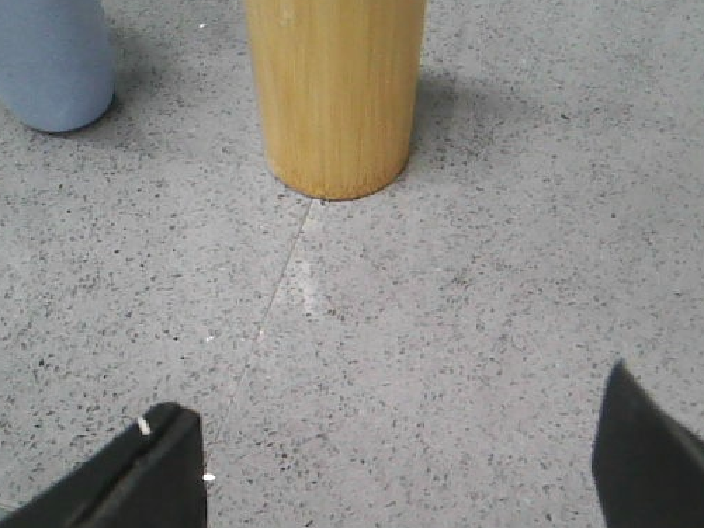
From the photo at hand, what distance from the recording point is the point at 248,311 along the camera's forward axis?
32.3cm

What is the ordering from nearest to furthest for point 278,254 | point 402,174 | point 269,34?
1. point 269,34
2. point 278,254
3. point 402,174

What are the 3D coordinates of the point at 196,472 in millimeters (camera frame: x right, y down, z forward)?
(-25, 33, 113)

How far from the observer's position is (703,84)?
414 mm

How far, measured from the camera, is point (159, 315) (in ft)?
1.058

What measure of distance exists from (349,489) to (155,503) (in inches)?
7.46

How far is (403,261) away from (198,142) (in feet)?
0.447

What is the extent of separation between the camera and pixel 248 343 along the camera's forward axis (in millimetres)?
314

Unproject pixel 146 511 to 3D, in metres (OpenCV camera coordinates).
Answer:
(-0.027, 0.033, 0.094)

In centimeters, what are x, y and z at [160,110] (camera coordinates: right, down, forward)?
(-10.9, -8.8, 40.0)

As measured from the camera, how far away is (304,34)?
0.919 ft

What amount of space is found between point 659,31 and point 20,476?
43.7 centimetres

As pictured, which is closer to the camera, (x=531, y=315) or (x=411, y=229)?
(x=531, y=315)

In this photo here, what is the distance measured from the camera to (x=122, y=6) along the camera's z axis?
456mm

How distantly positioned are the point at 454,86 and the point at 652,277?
0.535 feet

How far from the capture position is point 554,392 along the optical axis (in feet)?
0.980

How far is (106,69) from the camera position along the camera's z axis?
373mm

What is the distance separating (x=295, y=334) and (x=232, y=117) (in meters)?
0.148

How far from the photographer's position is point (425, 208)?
358mm

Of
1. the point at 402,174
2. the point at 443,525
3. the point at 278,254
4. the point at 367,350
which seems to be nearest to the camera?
the point at 443,525

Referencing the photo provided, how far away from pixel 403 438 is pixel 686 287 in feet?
0.519

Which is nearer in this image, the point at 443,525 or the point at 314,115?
the point at 443,525
